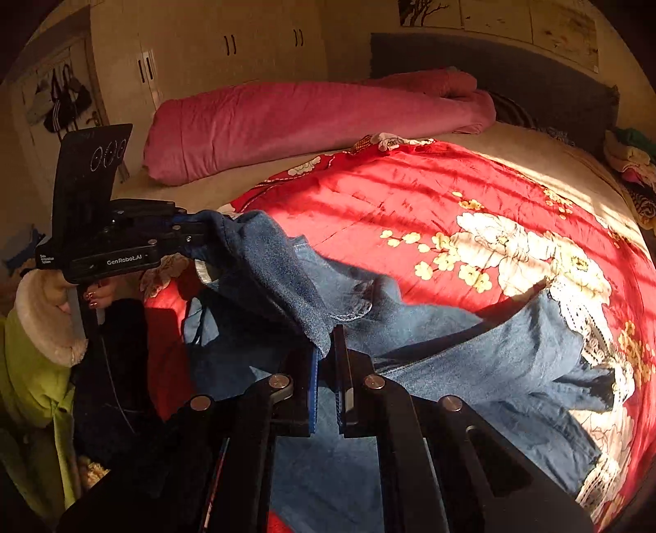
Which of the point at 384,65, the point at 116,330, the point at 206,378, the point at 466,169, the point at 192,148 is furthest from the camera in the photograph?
the point at 384,65

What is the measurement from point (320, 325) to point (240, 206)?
0.376 meters

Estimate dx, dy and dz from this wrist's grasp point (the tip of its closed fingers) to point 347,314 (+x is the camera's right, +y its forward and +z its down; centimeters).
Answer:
(1.6, 7.2, -0.1)

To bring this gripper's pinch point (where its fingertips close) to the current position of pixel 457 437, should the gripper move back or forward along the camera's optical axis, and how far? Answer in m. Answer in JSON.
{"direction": "back", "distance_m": 0.078}

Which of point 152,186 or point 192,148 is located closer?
point 192,148

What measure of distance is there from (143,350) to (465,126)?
1.086 metres

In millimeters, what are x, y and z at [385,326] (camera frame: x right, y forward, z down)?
(47, 190, 44)

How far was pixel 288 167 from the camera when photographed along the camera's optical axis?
56.1 cm

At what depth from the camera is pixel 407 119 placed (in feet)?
1.995

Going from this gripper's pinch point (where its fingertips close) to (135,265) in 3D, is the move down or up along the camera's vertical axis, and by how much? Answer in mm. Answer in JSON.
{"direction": "up", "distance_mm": 40}

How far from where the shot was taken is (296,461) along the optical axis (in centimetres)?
14.3

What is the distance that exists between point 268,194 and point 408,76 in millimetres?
1227

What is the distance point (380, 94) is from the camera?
1.910 feet

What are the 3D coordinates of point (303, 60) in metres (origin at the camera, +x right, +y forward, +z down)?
(-0.237, 1.965, -2.215)

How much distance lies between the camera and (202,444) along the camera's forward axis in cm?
4.9

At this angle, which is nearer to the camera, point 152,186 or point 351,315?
point 351,315

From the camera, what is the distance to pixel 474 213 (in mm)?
331

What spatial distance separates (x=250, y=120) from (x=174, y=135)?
20.0cm

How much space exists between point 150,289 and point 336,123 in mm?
557

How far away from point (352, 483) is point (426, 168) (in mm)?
513

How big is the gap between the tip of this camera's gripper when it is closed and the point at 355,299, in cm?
9.0

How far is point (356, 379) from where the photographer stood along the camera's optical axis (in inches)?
3.32

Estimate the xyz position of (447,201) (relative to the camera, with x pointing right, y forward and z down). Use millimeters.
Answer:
(191, 351, -107)

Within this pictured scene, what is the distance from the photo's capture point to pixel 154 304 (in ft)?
0.941

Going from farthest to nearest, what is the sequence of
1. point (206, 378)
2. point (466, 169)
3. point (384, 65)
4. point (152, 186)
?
point (384, 65), point (152, 186), point (466, 169), point (206, 378)

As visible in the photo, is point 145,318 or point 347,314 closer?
point 347,314

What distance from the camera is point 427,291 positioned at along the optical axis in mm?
247
